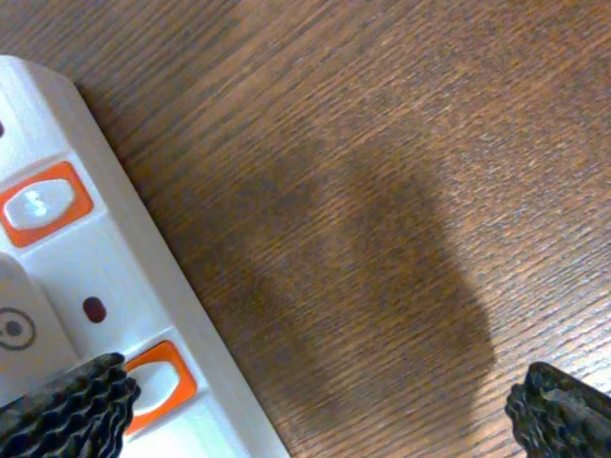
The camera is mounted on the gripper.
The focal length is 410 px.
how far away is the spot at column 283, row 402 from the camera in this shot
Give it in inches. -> 4.8 inches
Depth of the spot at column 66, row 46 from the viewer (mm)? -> 137 millimeters
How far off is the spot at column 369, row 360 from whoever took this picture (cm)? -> 11.7 centimeters
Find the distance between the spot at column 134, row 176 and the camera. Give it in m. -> 0.132 meters
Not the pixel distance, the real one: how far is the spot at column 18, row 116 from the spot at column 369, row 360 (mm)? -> 117 millimeters
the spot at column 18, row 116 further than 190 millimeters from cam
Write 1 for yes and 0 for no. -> 0
